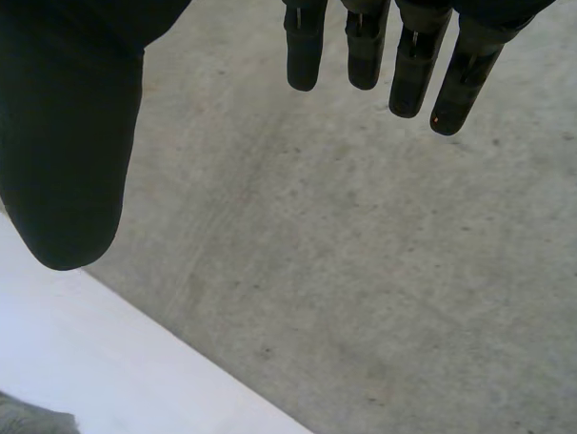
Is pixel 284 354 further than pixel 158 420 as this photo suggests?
Yes

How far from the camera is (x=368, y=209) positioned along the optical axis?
26.04 inches

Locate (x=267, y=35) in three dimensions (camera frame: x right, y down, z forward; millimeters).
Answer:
(-41, -344, 710)

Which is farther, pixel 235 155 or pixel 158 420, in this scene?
pixel 235 155

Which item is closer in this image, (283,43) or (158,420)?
(158,420)

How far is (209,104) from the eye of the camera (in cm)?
73.1

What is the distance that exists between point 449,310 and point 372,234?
18.1cm

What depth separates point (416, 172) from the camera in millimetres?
646

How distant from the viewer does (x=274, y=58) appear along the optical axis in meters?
0.706

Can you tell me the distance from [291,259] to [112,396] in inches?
13.63

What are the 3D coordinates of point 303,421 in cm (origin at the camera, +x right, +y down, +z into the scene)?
(2.7, 36.8, 67.2)

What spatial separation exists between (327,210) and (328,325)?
0.206m

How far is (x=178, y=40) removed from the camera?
29.51 inches

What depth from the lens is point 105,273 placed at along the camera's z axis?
768 mm

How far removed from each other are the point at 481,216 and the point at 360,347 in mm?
305

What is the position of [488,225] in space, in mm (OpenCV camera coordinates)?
(334, 14, 619)

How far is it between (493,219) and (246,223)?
43.0 centimetres

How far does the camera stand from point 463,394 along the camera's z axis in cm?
62.0

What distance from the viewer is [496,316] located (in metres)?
0.613

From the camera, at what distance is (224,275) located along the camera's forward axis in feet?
2.343

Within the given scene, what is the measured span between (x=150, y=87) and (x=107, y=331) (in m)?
0.474
